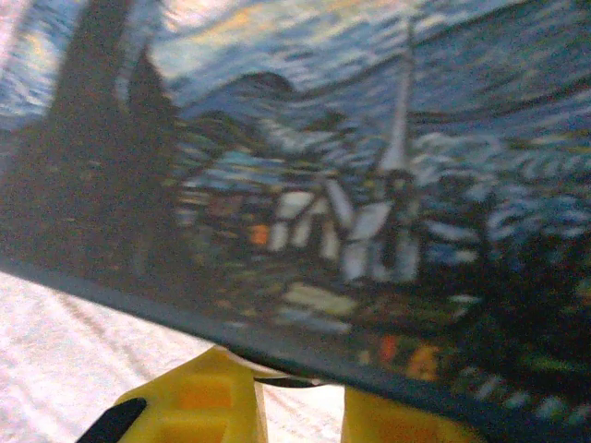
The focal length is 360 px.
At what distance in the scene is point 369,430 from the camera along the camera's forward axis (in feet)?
0.19

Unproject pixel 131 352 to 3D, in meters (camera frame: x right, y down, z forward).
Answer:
(-0.107, 0.085, 0.232)

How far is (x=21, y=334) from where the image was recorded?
29.0cm

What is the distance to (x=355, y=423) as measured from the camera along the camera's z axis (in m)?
0.06

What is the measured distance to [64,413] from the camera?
276 mm

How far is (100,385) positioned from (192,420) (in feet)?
0.80

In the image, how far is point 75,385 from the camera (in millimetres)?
265

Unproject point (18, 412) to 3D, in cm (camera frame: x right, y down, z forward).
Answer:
(-23.8, 16.3, 30.6)

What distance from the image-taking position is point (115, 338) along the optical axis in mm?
238

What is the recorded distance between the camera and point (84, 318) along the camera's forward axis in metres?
0.25

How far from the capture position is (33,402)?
295 millimetres
